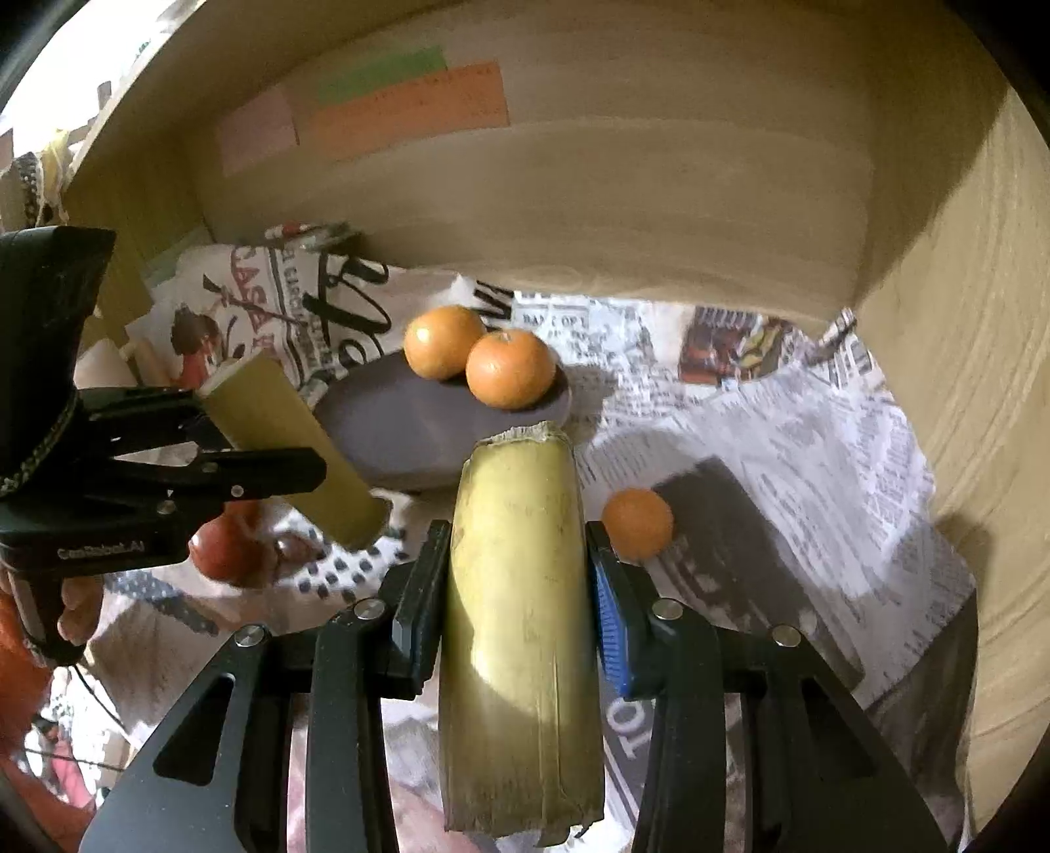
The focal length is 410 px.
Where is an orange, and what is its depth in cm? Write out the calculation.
Location: (443, 342)
Edge pixels: (421, 376), (460, 305)
Size in the image = √((460 - 421)² + (376 - 305)²) = 81 px
Actual size ≈ 6.3 cm
Distance = focal length · actual size / size in the image = 410 · 6.3 / 81 = 31.9 cm
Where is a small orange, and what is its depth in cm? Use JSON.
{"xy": [637, 523], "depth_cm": 18.5}
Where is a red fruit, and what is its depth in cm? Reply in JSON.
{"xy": [230, 545], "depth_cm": 19.3}
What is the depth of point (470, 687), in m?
0.075
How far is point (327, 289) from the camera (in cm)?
32.2
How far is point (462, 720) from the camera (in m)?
0.071
